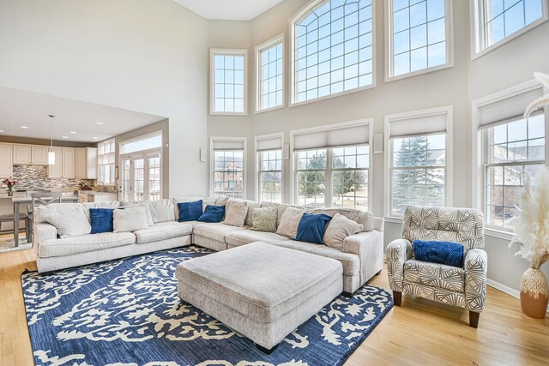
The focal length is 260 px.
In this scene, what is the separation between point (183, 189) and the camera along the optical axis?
577 centimetres

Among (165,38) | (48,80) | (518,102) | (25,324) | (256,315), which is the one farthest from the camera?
(165,38)

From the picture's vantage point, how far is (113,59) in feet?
15.4

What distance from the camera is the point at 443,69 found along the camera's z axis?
11.7 ft

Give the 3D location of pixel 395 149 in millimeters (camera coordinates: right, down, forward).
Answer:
(1921, -533, 4078)

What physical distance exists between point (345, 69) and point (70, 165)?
9.30 metres

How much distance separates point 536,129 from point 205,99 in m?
5.77

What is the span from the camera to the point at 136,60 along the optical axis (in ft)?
16.4

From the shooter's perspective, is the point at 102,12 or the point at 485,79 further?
the point at 102,12

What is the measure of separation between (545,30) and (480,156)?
140cm

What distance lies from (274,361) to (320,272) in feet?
2.74

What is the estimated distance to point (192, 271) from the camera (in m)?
2.39

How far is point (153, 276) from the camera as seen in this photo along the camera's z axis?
3271mm

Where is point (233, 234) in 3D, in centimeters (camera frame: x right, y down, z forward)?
(-63, 80, 399)

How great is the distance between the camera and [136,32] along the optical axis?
5004mm

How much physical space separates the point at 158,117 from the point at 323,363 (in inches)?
214

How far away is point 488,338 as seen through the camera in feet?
6.77

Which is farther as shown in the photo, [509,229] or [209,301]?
[509,229]

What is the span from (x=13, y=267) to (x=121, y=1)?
4815 mm

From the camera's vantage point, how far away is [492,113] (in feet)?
10.1

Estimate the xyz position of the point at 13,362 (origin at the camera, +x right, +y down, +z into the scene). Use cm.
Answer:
(-179, 123, 175)

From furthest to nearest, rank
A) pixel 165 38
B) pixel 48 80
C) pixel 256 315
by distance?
pixel 165 38 → pixel 48 80 → pixel 256 315
